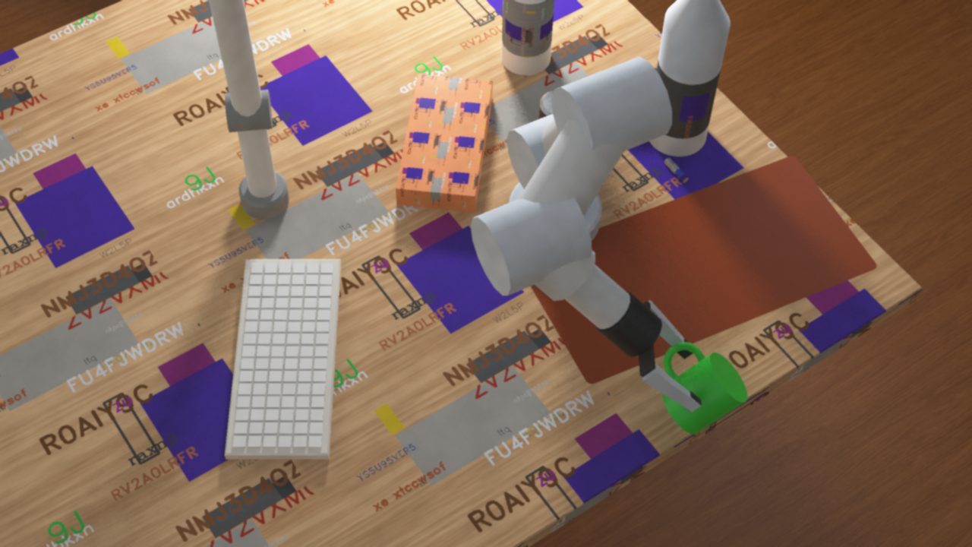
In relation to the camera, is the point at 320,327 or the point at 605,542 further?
the point at 605,542

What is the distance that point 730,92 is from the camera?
3294mm

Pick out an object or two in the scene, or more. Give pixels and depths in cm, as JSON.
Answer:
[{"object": "battery", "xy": [676, 170], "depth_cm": 208.6}, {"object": "box", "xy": [445, 143], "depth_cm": 207.3}]

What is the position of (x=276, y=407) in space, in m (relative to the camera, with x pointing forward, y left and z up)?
(1.848, 0.268, -0.171)

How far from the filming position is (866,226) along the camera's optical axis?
3.081m

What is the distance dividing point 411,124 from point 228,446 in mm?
556

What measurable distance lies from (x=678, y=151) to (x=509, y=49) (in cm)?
30.0

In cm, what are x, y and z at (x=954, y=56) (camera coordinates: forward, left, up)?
(336.7, -109.2, 50.5)

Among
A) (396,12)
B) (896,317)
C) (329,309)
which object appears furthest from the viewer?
(896,317)

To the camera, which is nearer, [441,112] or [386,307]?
[386,307]

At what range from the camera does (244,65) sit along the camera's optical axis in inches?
70.20

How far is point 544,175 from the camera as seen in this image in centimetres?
167.1

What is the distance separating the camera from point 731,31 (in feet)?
11.166

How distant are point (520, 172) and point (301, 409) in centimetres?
42.6

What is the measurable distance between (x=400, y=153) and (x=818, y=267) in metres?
0.617

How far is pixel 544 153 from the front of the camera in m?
1.862

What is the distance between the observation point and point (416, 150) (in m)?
2.065

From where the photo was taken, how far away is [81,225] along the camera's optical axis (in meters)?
2.029
